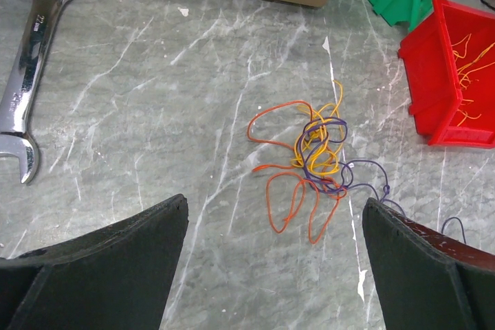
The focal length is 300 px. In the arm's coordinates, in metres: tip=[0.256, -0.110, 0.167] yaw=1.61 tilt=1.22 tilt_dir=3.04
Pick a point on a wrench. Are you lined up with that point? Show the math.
Wrench: pixel (15, 142)
Spot straight below the gripper: (222, 230)
Gap right in the image ≈ -0.175 m
Gap up in the image ≈ 0.061 m
Image right, in the arm's axes = (cos(yaw), sin(yaw)) = (cos(1.61), sin(1.61)) = (-0.039, 0.999)
Image up, in the arm's axes = (-sin(yaw), cos(yaw)) = (-0.999, -0.039)
Move = gap right · image right + gap up · image up = -0.175 · (-0.039, 0.999) + 0.061 · (-0.999, -0.039) = (-0.054, -0.177) m
New position = tip + move = (0.256, -0.110) + (-0.054, -0.177) = (0.202, -0.287) m
Length of the move = √((-0.054)² + (-0.177)²) = 0.185 m
Lined up (within 0.02 m)? 0.185 ≥ 0.02, so no
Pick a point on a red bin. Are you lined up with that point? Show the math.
Red bin: pixel (454, 20)
Spot straight below the gripper: (222, 230)
Gap right in the image ≈ 0.278 m
Gap up in the image ≈ 0.285 m
Image right, in the arm's axes = (cos(yaw), sin(yaw)) = (cos(1.61), sin(1.61)) = (-0.039, 0.999)
Image up, in the arm's axes = (-sin(yaw), cos(yaw)) = (-0.999, -0.039)
Move = gap right · image right + gap up · image up = 0.278 · (-0.039, 0.999) + 0.285 · (-0.999, -0.039) = (-0.296, 0.267) m
New position = tip + move = (0.256, -0.110) + (-0.296, 0.267) = (-0.040, 0.157) m
Length of the move = √((-0.296)² + 0.267²) = 0.399 m
Lined up (within 0.02 m)? 0.399 ≥ 0.02, so no
